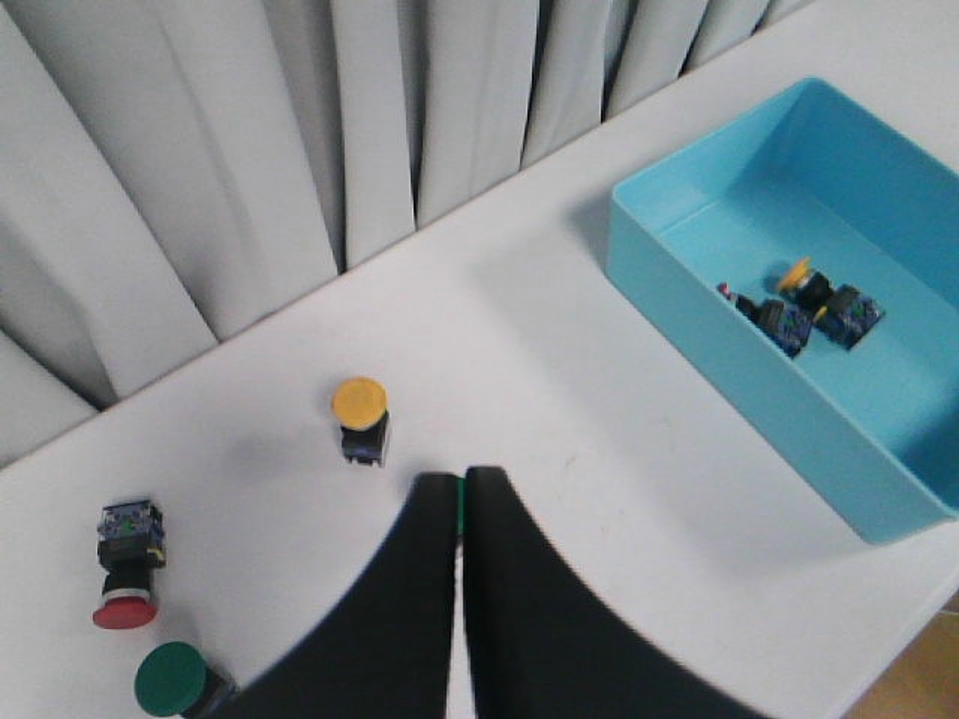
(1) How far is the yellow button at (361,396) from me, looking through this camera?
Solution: 0.502m
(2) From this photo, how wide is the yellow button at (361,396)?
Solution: 0.036m
